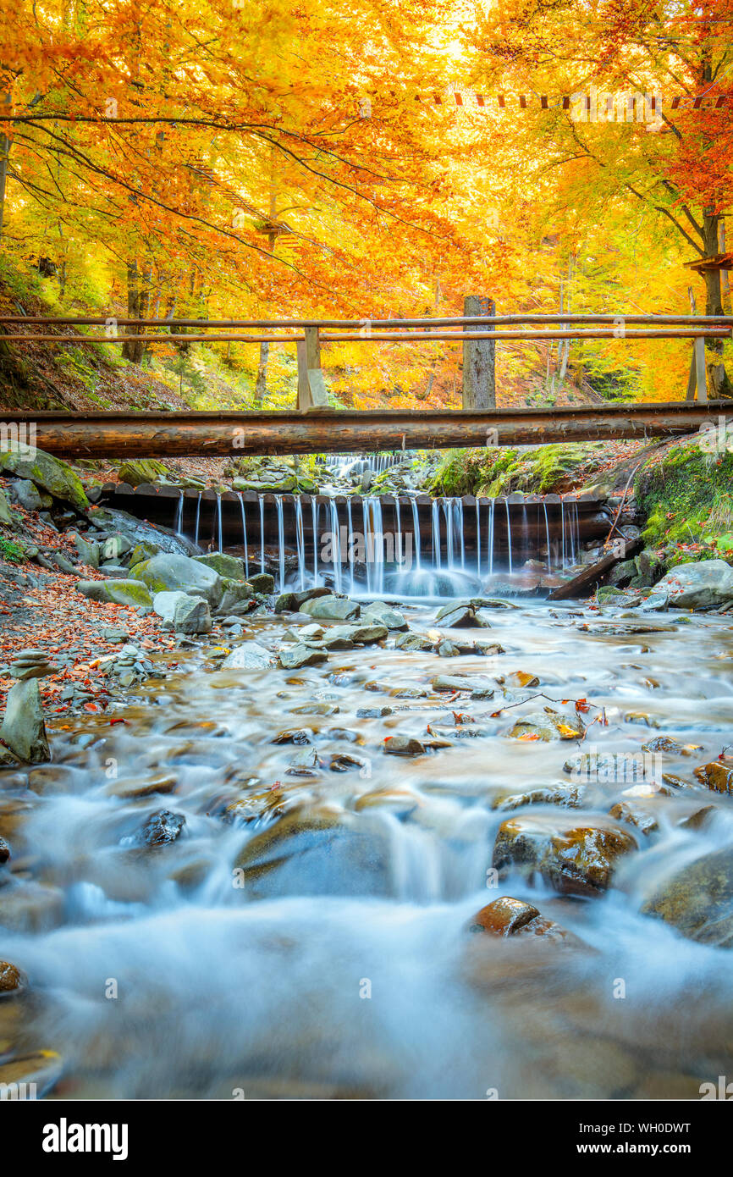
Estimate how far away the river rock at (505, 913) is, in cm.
234.5
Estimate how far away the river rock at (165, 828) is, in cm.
296.1
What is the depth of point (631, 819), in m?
2.77
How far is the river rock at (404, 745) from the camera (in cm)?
366.2
